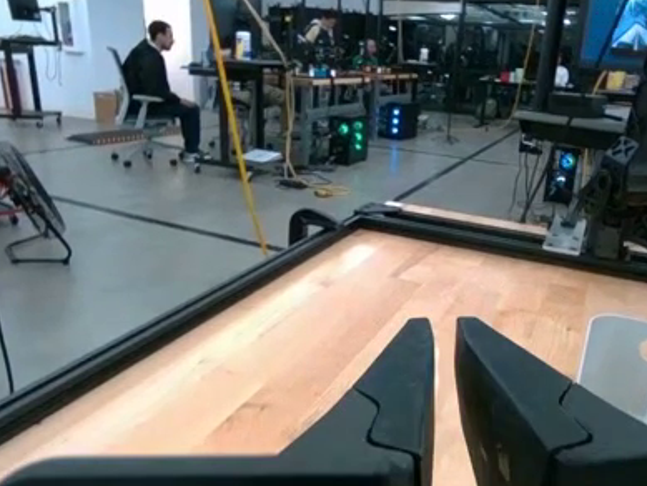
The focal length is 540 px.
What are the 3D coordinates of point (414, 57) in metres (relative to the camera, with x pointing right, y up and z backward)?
(0.881, 1.772, -5.059)

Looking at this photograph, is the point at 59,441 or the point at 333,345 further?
the point at 333,345

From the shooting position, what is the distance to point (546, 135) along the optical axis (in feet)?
3.967

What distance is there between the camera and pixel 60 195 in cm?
387.4

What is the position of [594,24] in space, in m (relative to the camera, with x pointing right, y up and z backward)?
(0.599, 0.485, -1.119)

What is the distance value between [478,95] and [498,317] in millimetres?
4796

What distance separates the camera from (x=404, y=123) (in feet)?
16.681

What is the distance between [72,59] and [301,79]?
2.608 m

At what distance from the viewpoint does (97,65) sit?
18.239 ft

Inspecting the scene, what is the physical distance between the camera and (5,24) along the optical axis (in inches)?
213.59

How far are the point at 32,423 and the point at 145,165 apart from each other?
4.614m

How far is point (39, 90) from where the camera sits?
557.5 centimetres

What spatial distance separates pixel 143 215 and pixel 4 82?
9.866 ft

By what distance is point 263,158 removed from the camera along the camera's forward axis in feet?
14.706

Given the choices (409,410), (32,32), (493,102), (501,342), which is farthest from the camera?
(32,32)

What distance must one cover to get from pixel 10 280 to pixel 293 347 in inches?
96.96

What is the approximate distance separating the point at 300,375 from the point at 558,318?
29.3 centimetres

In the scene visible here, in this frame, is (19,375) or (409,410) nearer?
(409,410)

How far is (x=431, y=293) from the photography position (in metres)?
0.618

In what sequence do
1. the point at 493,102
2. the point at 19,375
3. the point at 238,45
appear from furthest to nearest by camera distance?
the point at 493,102 → the point at 238,45 → the point at 19,375

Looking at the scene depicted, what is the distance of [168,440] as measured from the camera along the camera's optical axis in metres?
0.385

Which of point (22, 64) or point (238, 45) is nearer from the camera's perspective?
point (238, 45)

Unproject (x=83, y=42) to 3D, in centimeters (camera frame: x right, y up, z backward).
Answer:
(-228.5, 193.6, -547.1)
